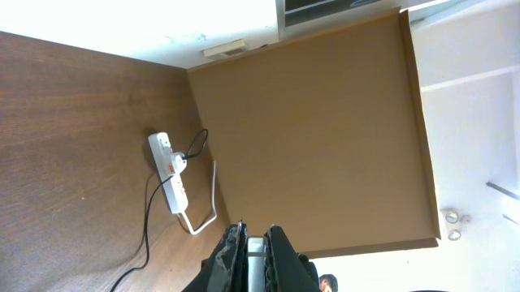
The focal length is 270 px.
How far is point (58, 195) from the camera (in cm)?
37.0
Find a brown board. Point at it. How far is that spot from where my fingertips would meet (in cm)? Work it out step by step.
Where the fingertips would meet: pixel (257, 239), depth ≈ 9.5 cm
Brown board: pixel (309, 105), depth ≈ 96.1 cm
Forward = object depth − fingertip depth = 96.1 − 9.5 = 86.6 cm
Right of the fingertips ≈ 18.1 cm
Down from the fingertips ≈ -18.2 cm
Distance = √(forward² + right² + down²) = √(86.6² + 18.1² + (-18.2)²) = 90.3 cm
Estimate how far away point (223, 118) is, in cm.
101.8
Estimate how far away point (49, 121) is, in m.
0.382
